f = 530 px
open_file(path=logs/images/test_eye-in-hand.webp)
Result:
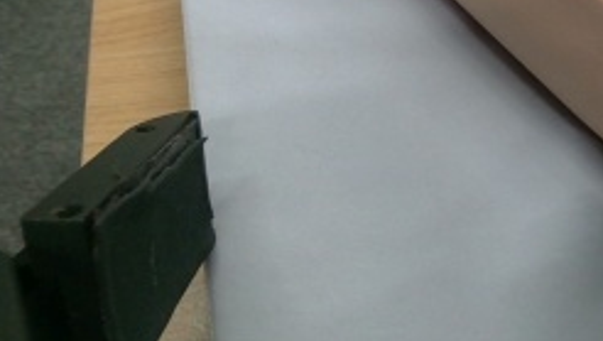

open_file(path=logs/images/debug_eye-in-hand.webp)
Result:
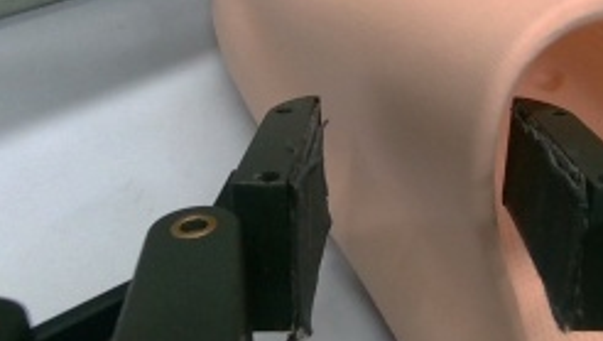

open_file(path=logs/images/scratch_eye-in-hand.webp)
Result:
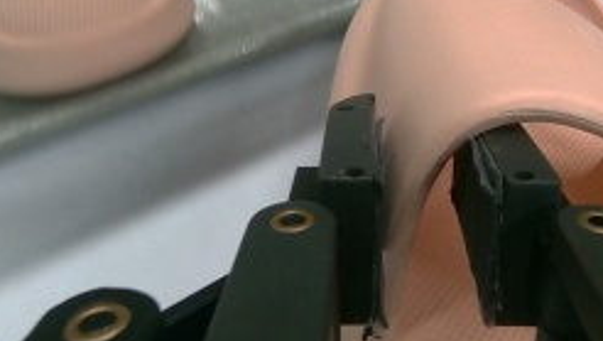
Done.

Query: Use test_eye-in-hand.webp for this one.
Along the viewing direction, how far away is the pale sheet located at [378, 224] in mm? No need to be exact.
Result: 109 mm.
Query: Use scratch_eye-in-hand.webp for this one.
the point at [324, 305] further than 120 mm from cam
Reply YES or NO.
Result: NO.
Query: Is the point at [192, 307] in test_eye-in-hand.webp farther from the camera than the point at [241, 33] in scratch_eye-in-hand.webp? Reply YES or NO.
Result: NO.
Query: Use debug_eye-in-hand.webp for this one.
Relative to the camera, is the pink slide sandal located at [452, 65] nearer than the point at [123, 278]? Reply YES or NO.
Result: YES.
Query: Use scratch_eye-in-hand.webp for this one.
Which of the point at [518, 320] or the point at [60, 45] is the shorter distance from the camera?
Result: The point at [518, 320].
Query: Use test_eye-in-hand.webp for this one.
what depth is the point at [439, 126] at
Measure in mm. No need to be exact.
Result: 116 mm.
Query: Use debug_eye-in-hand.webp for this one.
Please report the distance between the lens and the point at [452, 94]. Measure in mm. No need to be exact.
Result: 76 mm.
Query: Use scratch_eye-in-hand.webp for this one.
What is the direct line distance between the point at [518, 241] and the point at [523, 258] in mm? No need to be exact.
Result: 3 mm.
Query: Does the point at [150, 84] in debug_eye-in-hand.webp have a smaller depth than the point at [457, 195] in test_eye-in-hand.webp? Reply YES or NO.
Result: NO.
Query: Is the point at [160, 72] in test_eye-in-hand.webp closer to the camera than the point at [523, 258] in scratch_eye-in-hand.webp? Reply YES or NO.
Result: NO.
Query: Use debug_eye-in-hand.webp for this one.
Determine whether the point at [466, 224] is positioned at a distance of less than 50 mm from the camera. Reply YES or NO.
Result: NO.
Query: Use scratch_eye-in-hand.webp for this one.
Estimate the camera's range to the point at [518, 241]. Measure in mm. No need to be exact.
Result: 77 mm.
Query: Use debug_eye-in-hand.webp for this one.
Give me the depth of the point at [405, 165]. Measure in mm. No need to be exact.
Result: 89 mm.
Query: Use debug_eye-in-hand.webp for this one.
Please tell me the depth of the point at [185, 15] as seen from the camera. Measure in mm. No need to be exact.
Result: 189 mm.
